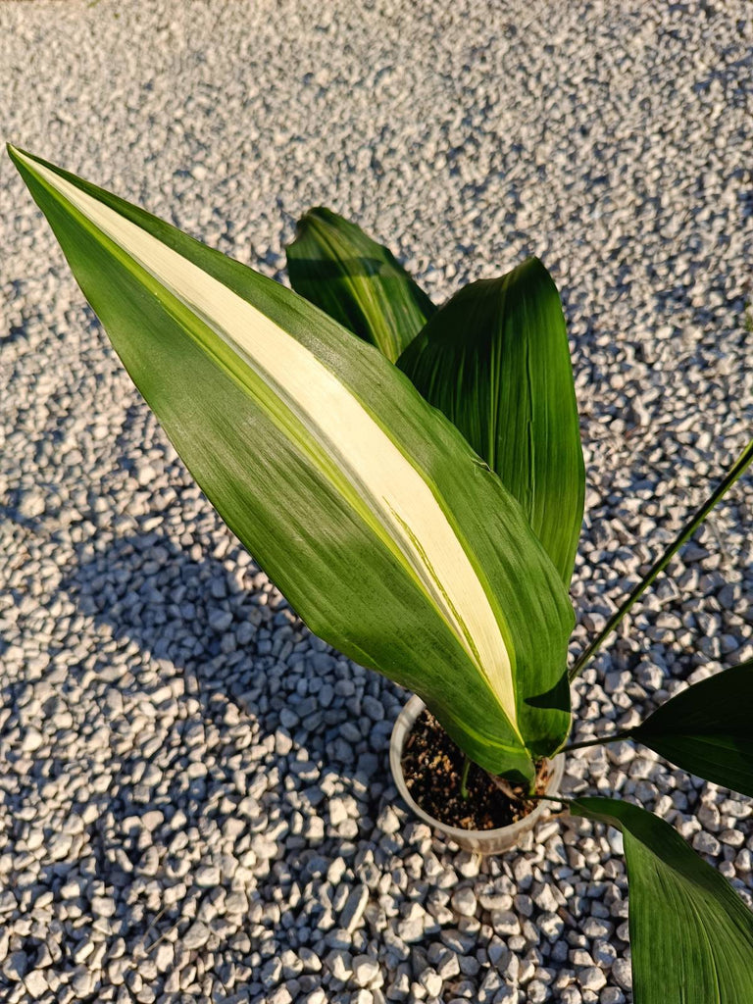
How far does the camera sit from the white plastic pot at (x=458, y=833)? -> about 101.5 centimetres
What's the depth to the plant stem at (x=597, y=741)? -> about 93.8 centimetres
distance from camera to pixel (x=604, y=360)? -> about 147.2 centimetres
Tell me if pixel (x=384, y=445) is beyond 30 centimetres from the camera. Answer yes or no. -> yes
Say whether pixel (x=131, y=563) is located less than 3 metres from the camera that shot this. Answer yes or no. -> yes
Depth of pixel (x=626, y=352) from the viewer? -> about 147.5 centimetres
